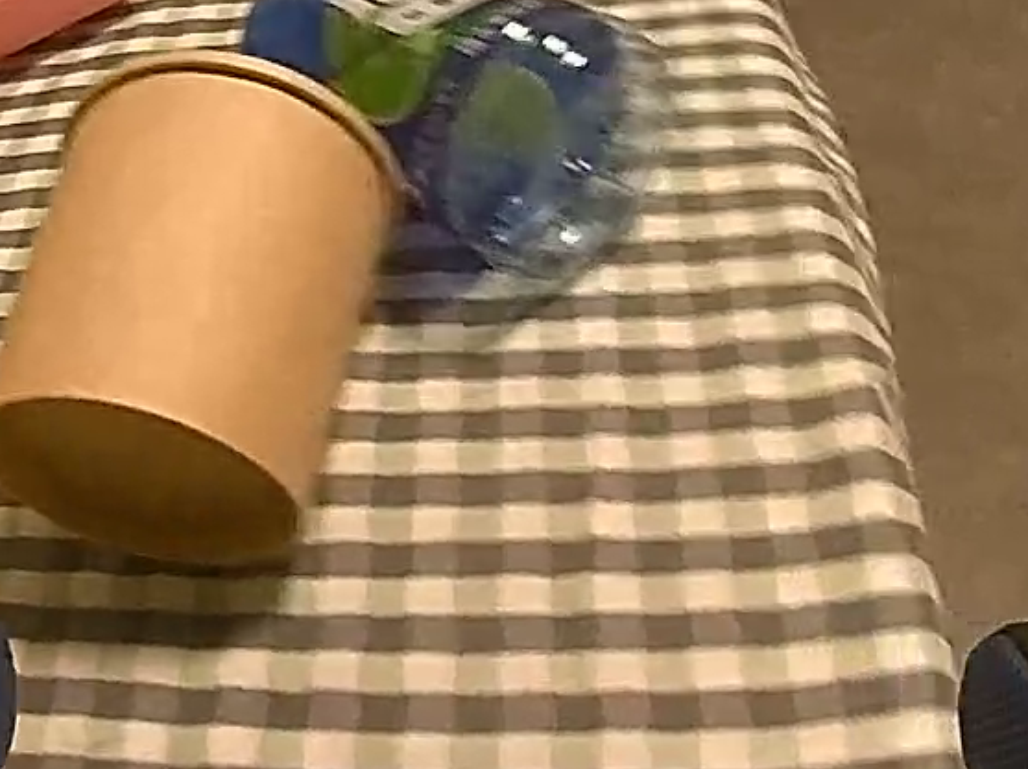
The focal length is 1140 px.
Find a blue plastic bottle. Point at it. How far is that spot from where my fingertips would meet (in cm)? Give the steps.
Where the fingertips would meet: pixel (502, 605), depth ≈ 12.9 cm
Blue plastic bottle: pixel (508, 98), depth ≈ 27.2 cm
Ahead = object depth - fingertip depth = 27.2 - 12.9 = 14.3 cm
Right of the fingertips ≈ 0.3 cm
Down from the fingertips ≈ -8.3 cm
Distance = √(ahead² + right² + down²) = √(14.3² + 0.3² + (-8.3)²) = 16.5 cm
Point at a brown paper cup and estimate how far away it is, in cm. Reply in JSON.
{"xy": [179, 331], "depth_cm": 21.0}
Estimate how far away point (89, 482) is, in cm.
22.6
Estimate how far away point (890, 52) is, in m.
1.222
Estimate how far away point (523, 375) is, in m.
0.283
